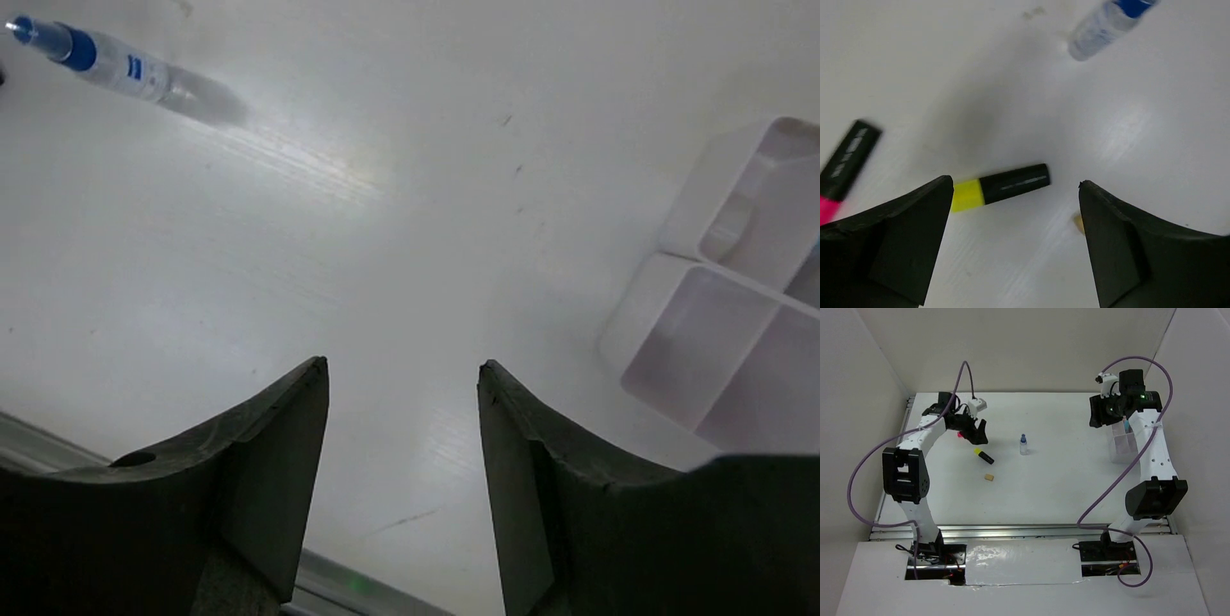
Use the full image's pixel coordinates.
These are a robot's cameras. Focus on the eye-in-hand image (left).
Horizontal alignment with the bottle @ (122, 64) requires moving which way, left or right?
Left

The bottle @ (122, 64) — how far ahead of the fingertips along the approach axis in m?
0.236 meters

